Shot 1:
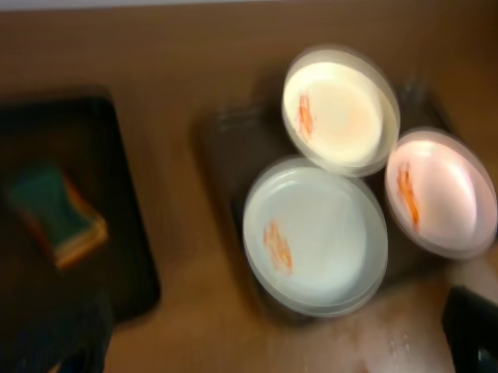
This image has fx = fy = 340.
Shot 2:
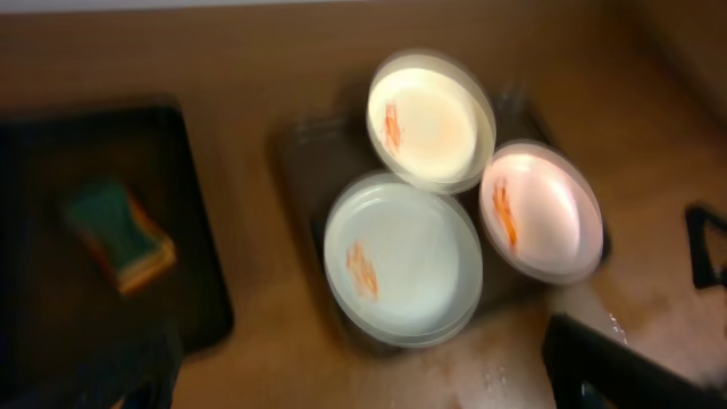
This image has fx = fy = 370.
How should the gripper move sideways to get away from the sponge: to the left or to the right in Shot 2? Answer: right
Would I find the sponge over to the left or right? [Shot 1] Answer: left
